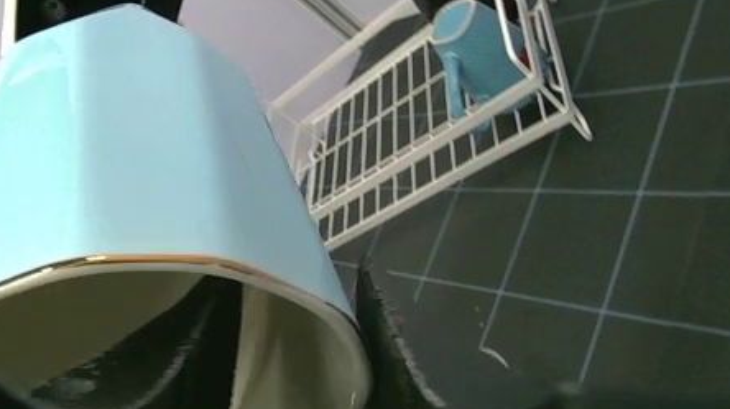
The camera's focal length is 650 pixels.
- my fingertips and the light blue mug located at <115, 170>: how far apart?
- about 5.9 centimeters
